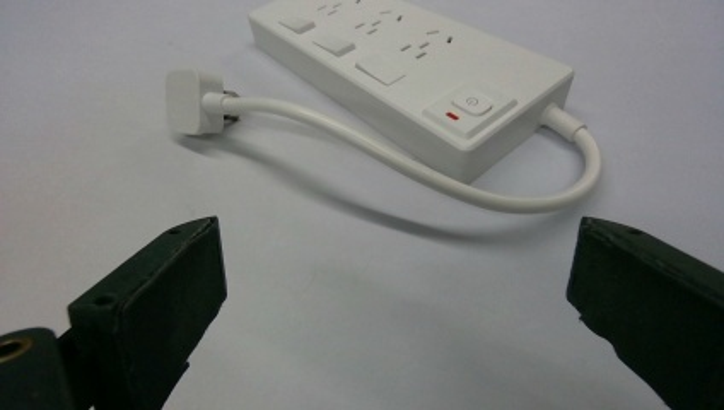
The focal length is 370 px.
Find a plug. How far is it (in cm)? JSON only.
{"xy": [192, 84], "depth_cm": 20.1}
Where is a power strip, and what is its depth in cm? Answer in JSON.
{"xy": [453, 91], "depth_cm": 18.7}
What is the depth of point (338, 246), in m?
0.17
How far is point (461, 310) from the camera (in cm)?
14.2
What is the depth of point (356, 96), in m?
0.21
